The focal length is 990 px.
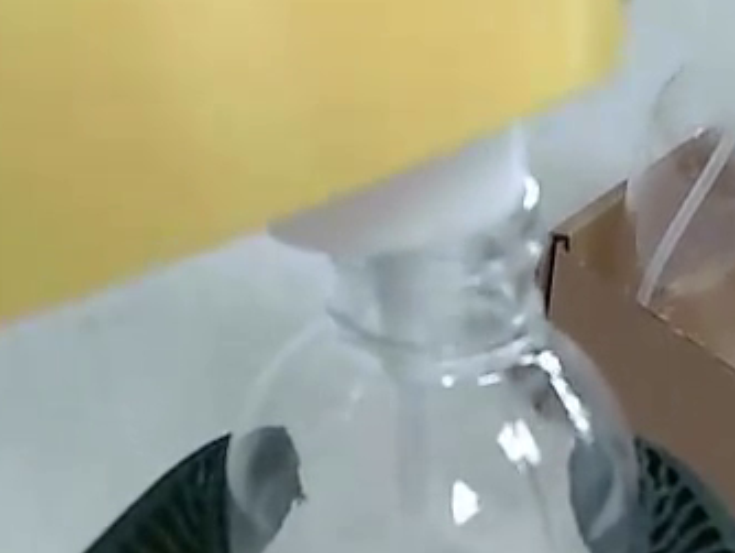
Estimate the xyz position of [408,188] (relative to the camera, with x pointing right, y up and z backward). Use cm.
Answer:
(0.4, 0.8, -8.6)

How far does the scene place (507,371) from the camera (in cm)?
9.9

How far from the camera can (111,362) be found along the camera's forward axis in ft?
0.964

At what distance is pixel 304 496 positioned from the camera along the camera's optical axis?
107 mm

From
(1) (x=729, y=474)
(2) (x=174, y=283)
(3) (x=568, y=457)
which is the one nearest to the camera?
(3) (x=568, y=457)

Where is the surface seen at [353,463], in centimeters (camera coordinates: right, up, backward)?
(-0.1, -2.0, -10.3)

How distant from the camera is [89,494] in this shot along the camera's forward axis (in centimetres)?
25.9

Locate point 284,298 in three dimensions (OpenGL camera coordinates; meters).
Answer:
(-0.026, -0.007, -0.311)

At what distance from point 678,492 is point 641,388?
12.3cm

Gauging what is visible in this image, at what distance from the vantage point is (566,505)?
10.6 cm

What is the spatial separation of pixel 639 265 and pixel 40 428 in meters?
0.166

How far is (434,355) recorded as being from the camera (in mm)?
97

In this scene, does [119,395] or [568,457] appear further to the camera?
[119,395]

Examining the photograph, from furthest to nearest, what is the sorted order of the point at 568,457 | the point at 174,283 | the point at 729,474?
the point at 174,283 → the point at 729,474 → the point at 568,457

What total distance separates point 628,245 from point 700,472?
0.188ft

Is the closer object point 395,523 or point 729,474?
point 395,523

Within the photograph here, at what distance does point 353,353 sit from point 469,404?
0.013 m

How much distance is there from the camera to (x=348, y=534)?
0.350 ft

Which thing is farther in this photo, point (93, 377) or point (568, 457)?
point (93, 377)

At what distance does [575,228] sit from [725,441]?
59 millimetres

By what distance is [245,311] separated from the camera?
1.008ft

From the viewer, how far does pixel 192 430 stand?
0.895ft

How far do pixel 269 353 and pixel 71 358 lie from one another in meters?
0.057
